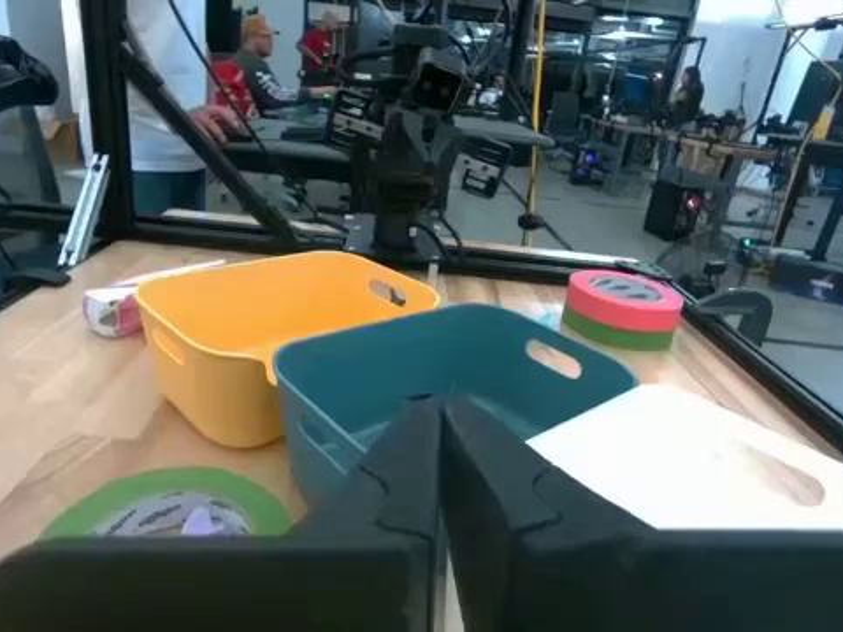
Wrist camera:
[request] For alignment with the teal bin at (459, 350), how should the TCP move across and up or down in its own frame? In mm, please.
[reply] The gripper should go 45 millimeters right and 121 millimeters down.
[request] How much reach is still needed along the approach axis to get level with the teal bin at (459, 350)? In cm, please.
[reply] About 31 centimeters along the axis.
